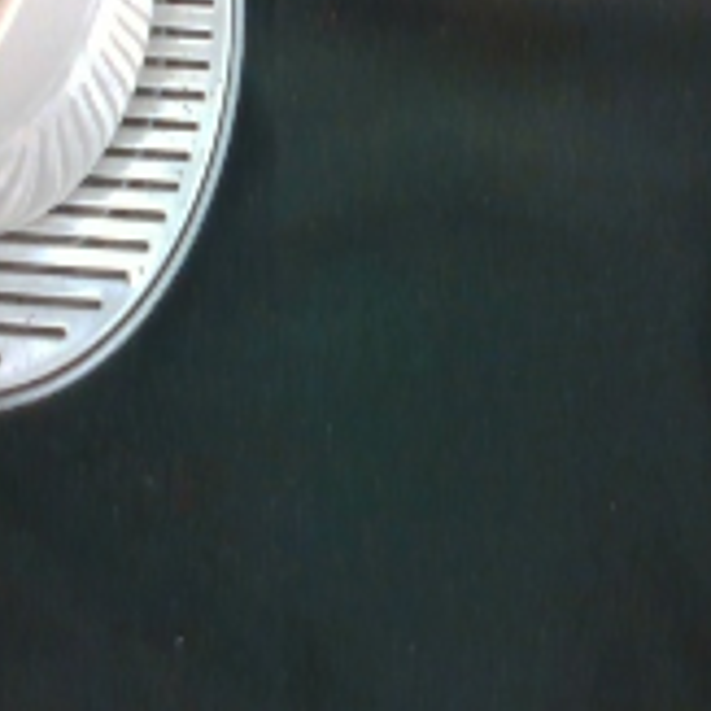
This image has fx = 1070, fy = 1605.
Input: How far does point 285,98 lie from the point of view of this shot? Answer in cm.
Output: 31.8 centimeters
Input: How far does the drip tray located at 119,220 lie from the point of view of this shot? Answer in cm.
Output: 29.4 centimeters
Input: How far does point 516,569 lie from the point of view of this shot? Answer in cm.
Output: 31.6 centimeters
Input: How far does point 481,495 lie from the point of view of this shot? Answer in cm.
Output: 31.6 centimeters
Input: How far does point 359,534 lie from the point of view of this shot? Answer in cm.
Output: 31.6 centimeters
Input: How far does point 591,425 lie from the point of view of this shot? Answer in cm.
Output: 31.7 centimeters
